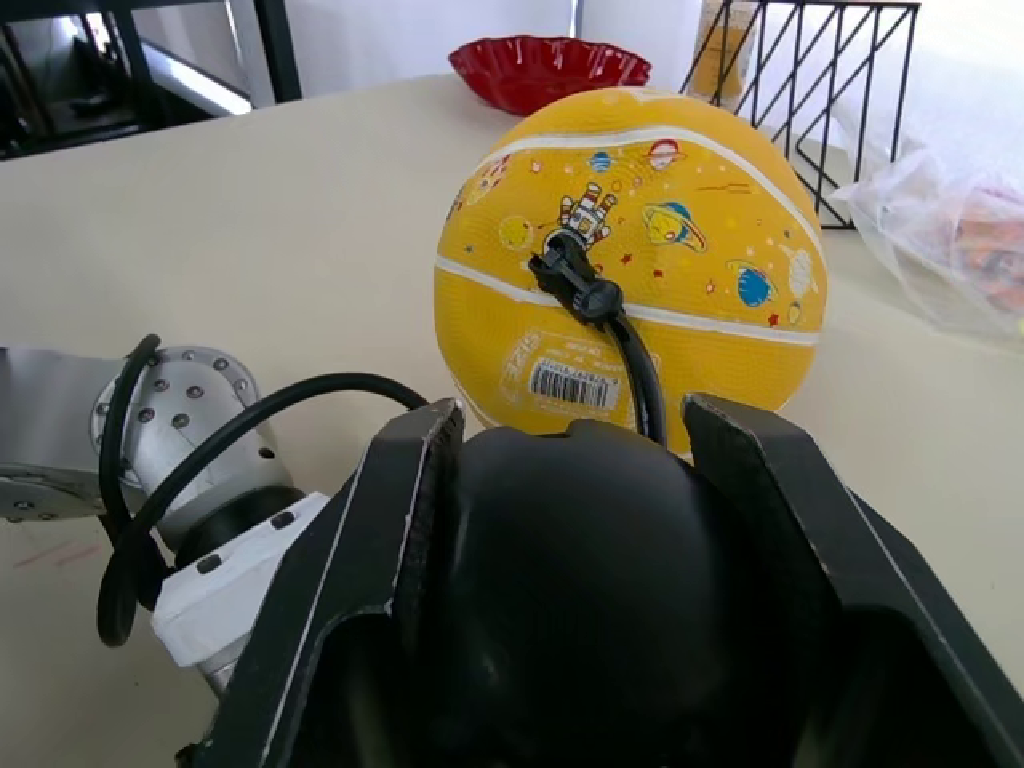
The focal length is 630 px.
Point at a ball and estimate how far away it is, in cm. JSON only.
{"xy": [688, 208], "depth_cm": 20.2}
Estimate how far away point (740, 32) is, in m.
0.579
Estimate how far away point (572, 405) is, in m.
0.213
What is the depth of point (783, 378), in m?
0.213
